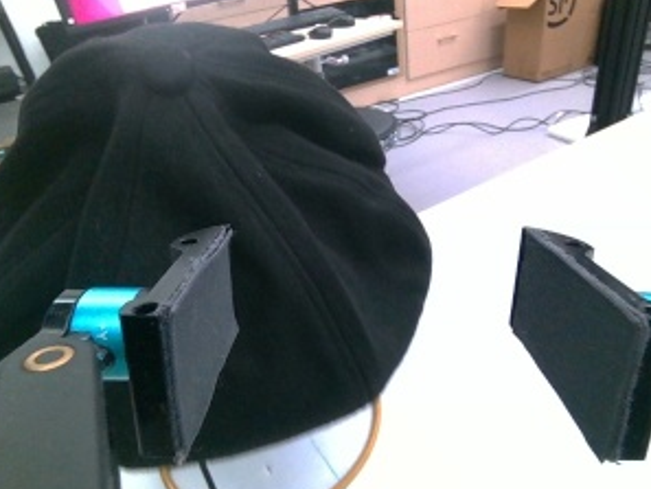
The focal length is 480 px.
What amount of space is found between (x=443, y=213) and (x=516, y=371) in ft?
0.767

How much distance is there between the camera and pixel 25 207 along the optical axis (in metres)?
0.199

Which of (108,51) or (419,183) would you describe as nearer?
(108,51)

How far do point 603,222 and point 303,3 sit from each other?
2213 millimetres

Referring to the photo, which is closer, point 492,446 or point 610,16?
point 492,446

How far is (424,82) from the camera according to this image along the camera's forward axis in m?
2.921

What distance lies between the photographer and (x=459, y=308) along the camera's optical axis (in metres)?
0.414

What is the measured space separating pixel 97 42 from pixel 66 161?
0.048 m

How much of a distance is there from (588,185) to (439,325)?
0.300 m

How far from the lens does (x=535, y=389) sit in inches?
13.20

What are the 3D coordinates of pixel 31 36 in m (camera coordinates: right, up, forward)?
(-1.437, 1.020, 2.303)

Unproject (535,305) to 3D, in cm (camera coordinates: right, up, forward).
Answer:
(4.1, -1.2, 9.3)

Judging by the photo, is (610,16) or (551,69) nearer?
(610,16)

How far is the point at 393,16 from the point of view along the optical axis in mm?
2644

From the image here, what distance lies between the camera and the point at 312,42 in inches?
59.26

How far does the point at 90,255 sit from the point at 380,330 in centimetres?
11.4

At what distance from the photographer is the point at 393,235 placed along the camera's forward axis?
21.7 centimetres

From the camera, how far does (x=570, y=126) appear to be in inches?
85.87

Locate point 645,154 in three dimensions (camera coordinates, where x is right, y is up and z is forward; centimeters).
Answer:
(40.8, 11.5, 59.8)

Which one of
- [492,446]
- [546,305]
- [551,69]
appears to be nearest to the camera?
[546,305]

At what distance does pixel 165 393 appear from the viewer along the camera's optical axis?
7.2 centimetres

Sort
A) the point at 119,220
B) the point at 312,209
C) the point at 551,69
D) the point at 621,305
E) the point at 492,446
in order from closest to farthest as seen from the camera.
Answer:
the point at 621,305 < the point at 119,220 < the point at 312,209 < the point at 492,446 < the point at 551,69

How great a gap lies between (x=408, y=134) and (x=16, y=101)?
1.938 meters
